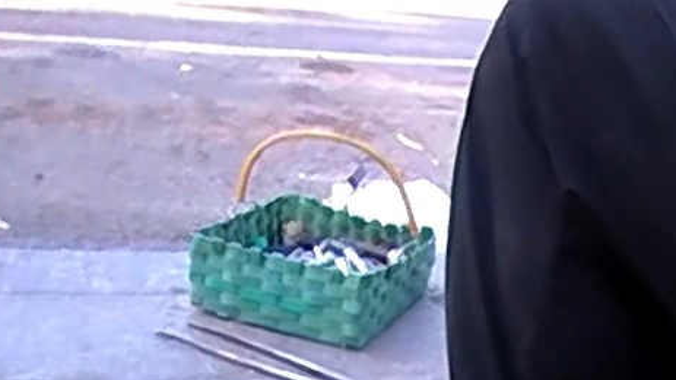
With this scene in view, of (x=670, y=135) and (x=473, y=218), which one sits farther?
(x=473, y=218)

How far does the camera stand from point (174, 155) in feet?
9.700

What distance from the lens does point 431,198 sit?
2799mm

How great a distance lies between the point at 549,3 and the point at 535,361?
0.189 m

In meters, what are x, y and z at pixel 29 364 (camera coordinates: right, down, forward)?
(-0.373, 0.211, 1.199)

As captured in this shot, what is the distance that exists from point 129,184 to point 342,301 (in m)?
1.371

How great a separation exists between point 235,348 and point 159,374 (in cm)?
13.5

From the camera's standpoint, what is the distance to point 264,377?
120.0 centimetres

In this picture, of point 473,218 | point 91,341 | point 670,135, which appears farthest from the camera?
point 91,341

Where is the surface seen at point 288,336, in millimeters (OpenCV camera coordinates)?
(-68, 200, 1360)

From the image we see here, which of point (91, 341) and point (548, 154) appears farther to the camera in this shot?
point (91, 341)

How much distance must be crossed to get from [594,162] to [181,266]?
3.785ft

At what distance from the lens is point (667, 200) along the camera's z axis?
1.644 ft

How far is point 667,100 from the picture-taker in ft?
1.648

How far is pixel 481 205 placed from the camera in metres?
0.563

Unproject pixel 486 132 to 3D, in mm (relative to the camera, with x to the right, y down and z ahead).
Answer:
(82, -31, 566)

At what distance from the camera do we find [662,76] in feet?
1.656

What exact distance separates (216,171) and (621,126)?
7.870 ft

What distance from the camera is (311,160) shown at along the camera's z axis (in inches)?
113.33

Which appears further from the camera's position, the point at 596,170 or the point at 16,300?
the point at 16,300

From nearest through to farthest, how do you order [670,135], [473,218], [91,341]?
[670,135] < [473,218] < [91,341]

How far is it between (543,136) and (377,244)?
1100 millimetres

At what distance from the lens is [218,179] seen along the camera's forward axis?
110.33 inches
